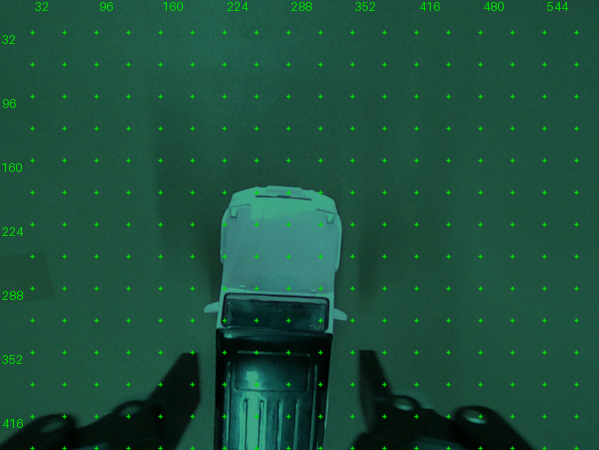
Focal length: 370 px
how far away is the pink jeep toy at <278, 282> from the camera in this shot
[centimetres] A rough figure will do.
~14 cm
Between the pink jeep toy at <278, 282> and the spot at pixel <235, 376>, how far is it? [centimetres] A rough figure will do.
~4 cm
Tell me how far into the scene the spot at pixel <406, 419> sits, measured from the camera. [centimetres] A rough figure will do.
~10 cm
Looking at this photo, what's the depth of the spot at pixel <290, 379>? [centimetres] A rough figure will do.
~13 cm
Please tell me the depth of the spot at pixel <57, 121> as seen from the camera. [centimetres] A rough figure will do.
~17 cm
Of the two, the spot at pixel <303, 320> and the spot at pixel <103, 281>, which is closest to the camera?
the spot at pixel <303, 320>
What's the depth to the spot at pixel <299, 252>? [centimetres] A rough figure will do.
~14 cm
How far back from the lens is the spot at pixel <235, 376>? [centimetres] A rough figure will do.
~13 cm
